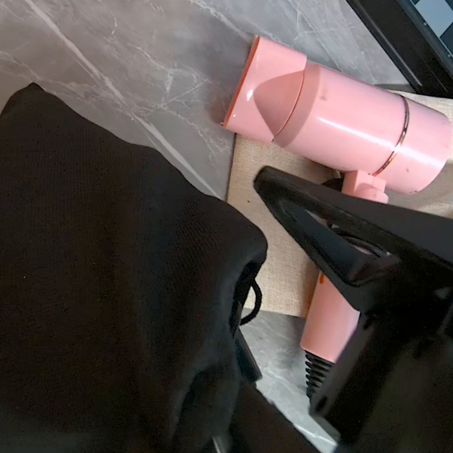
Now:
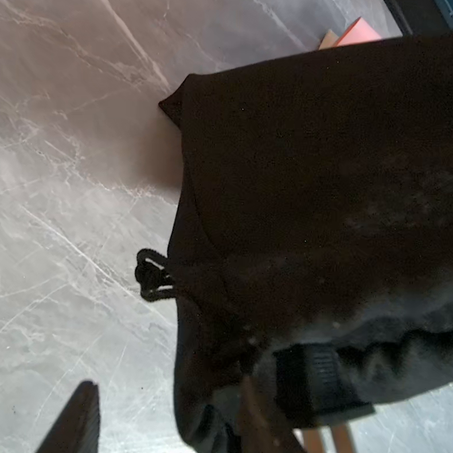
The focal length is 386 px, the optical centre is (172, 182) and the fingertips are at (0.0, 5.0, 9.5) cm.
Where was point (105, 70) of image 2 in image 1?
[59, 91]
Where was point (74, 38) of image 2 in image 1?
[27, 66]
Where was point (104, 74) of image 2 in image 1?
[58, 95]
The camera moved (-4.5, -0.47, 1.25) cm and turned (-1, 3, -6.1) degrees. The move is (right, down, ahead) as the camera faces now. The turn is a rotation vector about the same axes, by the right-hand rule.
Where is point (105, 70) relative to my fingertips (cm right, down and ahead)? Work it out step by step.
Same point in image 1: (59, 91)
Lens distortion: small
With the camera's turn undone = (59, 91) rotated by (1, -3, 6.1) degrees = (47, 69)
Parallax in x = 47 - 105 = -58 px
Pixels from centre = 47 - 172 = -125 px
Depth = (focal length * move right - pixels from centre * move ahead) / parallax = (386 * (-4.5) - (-125) * 1.25) / (-58) = (-1737 - (-156.25)) / (-58) = -1580.75 / (-58) = 27.3 cm
Right of the camera: about -4.8 cm
Down from the camera: about -7.4 cm
Offset = (right, down, depth) - fingertips = (-4.8, -7.4, 27.3) - (0.0, 5.0, 9.5) = (-4.8, -12.4, 17.8) cm
Would the fingertips close on that exact spot? no
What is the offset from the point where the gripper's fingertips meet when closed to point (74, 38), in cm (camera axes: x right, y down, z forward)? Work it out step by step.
Same point in image 1: (27, 66)
Lens distortion: small
With the camera's turn undone = (27, 66) rotated by (1, -3, 6.1) degrees = (17, 40)
Parallax in x = 17 - 74 = -57 px
Pixels from centre = 17 - 172 = -155 px
Depth = (focal length * move right - pixels from centre * move ahead) / parallax = (386 * (-4.5) - (-155) * 1.25) / (-57) = (-1737 - (-193.75)) / (-57) = -1543.25 / (-57) = 27.1 cm
Right of the camera: about -6.9 cm
Down from the camera: about -9.5 cm
Offset = (right, down, depth) - fingertips = (-6.9, -9.5, 27.1) - (0.0, 5.0, 9.5) = (-6.9, -14.5, 17.6) cm
Would the fingertips close on that exact spot? no
